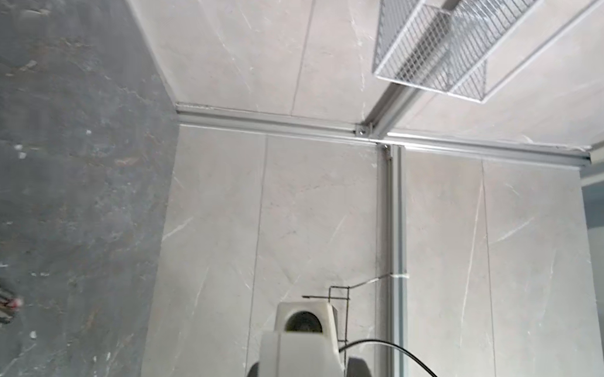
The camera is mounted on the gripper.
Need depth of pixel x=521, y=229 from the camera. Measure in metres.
I'd say 0.894 m.
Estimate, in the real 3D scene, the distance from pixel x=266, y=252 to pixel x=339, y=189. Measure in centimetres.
Somewhere around 20.3 cm.
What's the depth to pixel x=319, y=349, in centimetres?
Roughly 7.4 cm from the viewpoint.
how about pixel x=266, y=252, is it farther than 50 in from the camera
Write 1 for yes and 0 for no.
0
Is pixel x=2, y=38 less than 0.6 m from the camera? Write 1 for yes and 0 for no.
1
